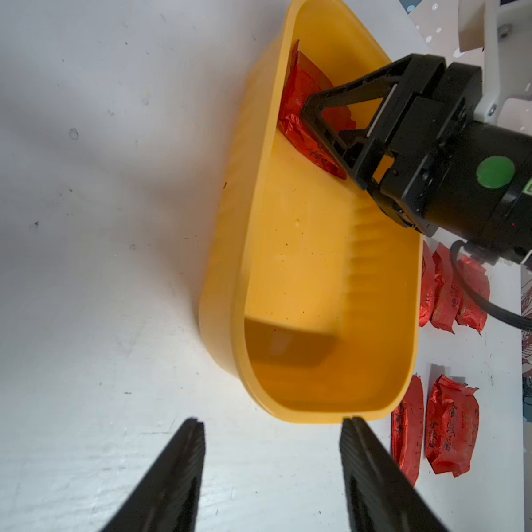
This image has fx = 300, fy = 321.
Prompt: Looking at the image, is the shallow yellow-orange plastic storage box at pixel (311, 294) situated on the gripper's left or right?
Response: Right, that's it.

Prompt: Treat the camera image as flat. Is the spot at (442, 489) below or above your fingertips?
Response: The spot at (442, 489) appears below the fingertips in the camera image.

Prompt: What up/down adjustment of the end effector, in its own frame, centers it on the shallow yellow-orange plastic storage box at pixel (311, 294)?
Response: Go 1.7 inches down.

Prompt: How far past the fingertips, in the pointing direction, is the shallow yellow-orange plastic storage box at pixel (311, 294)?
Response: About 5.5 inches along the axis.

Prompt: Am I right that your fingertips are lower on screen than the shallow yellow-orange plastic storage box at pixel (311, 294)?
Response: Yes.

